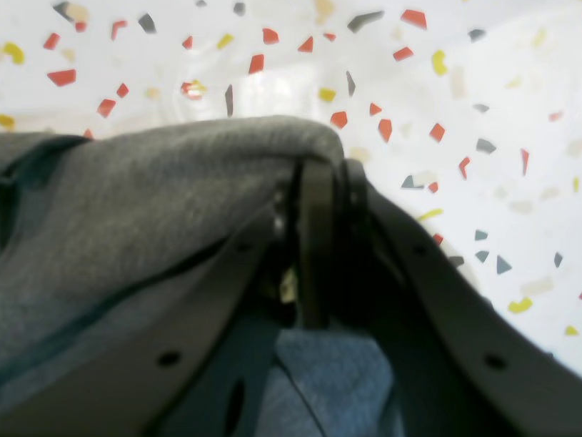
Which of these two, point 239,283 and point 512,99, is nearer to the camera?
point 239,283

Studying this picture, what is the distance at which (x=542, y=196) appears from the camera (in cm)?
19.2

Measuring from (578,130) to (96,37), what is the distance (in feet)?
0.833

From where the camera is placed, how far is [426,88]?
196mm

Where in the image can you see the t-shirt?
(87,213)

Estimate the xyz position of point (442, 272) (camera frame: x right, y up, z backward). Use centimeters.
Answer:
(3.0, -1.1, -7.6)

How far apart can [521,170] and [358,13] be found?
117 mm

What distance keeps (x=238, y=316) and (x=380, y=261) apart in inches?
1.34

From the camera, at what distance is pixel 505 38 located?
19.0 cm

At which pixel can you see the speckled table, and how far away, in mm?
(550,141), 191 mm

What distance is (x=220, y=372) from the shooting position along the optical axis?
0.064 metres

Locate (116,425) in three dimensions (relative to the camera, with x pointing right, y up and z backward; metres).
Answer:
(-0.021, -0.025, -0.049)

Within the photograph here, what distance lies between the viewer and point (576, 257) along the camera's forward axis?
0.630 ft

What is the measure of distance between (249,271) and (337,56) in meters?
0.155

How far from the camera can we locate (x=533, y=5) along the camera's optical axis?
18.8 cm

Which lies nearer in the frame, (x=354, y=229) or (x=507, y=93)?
(x=354, y=229)

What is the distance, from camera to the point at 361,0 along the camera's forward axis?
0.648 ft

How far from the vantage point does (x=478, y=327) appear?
0.203 ft
